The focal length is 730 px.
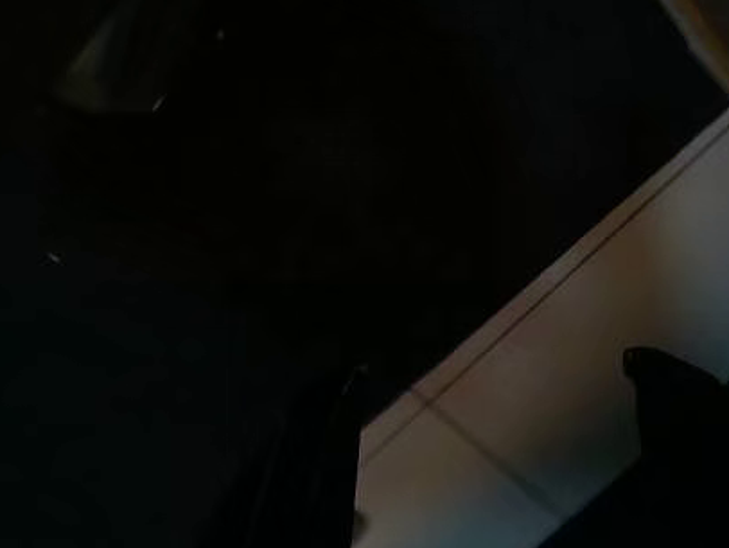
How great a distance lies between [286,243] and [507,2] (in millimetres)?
259

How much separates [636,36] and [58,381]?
551 millimetres

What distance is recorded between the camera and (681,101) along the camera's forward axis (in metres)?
0.588

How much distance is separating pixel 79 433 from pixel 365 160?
1.100 ft

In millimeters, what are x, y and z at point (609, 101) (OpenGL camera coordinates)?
(203, 143, -585)

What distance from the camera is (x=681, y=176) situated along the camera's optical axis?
0.611 meters

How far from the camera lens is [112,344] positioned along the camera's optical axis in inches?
24.38

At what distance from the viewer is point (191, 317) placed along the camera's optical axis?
2.024 feet

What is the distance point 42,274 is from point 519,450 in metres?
0.446

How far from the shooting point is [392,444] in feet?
2.229

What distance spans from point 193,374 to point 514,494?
0.330m

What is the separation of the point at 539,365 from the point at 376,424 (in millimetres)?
161

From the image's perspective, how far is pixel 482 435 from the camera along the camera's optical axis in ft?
2.248

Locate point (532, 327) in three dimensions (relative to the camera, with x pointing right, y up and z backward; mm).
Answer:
(154, -49, -652)

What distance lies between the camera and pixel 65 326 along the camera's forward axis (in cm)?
61.1

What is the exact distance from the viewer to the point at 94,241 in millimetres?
589

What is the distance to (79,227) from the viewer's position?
1.922ft

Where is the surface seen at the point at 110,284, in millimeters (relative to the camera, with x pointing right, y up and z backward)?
(-201, -9, -603)
